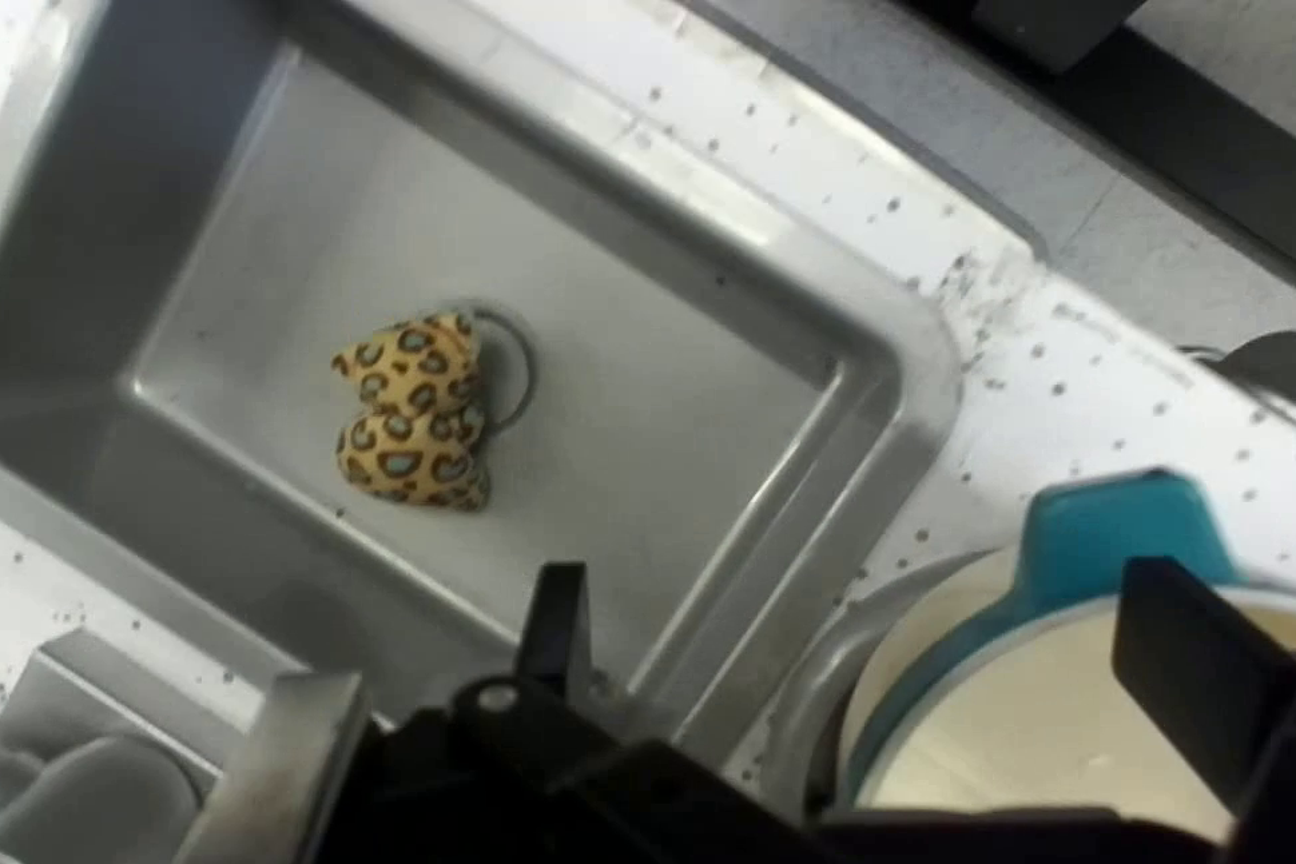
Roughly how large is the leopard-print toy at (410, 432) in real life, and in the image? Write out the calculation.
Actual size ≈ 5.8 cm
Edges: (403, 323), (415, 503)
Size in the image = √((415 − 403)² + (503 − 323)²) = 180 px
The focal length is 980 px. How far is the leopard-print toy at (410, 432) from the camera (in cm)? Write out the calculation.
Depth = focal length × actual size / size in the image = 980 × 5.8 / 180 = 31.6 cm
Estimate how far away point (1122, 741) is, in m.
0.219
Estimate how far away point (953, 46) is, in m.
0.769
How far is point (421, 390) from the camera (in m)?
0.300
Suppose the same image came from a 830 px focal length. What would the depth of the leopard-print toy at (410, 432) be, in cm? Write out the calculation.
Depth = focal length × actual size / size in the image = 830 × 5.8 / 180 = 26.7 cm
